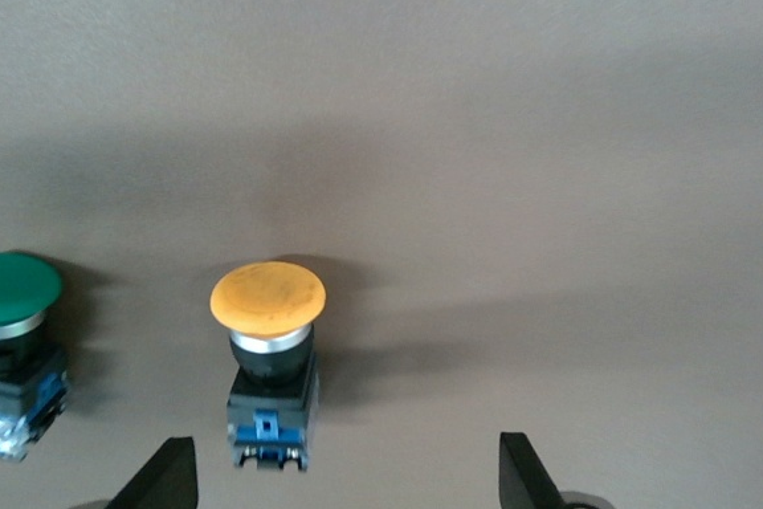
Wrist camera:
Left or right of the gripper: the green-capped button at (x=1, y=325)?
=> Left.
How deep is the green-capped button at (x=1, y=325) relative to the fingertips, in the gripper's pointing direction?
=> About 0.018 metres.
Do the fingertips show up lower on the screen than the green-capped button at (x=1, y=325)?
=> Yes.
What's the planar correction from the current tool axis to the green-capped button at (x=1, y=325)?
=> 0.124 metres left, 0.035 metres up.
